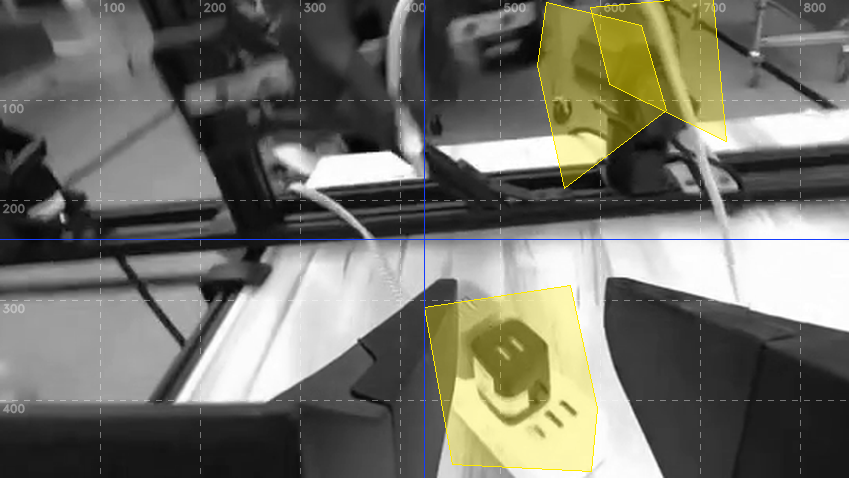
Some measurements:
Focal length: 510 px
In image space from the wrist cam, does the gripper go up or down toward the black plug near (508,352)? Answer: down
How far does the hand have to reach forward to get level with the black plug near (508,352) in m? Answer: 0.115
